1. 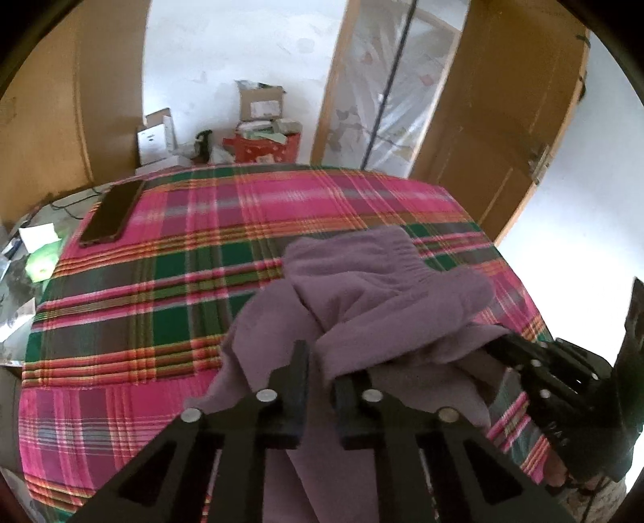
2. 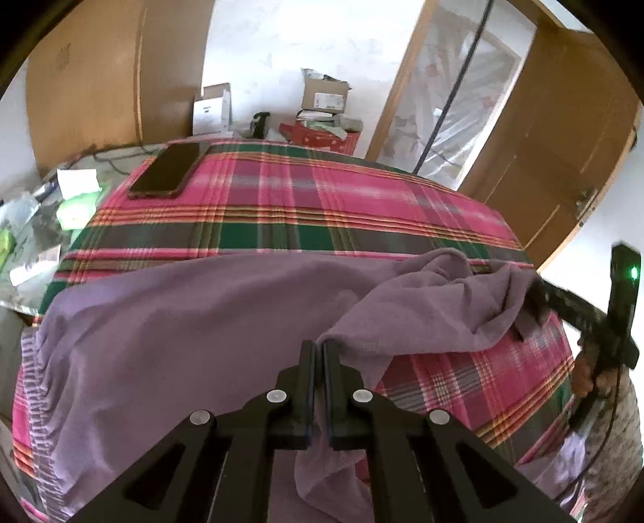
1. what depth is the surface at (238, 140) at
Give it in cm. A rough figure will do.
36
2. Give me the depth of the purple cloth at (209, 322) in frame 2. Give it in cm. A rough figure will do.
16
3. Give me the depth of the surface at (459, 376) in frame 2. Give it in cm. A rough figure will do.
19
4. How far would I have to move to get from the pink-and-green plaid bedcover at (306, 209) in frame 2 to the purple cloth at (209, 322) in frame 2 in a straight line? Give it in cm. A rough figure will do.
17
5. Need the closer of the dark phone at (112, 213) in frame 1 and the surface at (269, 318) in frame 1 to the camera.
surface at (269, 318) in frame 1
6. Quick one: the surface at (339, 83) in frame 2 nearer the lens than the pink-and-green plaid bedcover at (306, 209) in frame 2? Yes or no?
no
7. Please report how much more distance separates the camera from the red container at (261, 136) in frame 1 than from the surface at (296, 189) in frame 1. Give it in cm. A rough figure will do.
51
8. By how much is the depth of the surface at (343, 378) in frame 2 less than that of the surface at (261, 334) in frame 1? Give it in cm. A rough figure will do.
6
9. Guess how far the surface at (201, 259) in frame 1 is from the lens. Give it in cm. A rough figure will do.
25
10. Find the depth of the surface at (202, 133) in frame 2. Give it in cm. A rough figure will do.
95
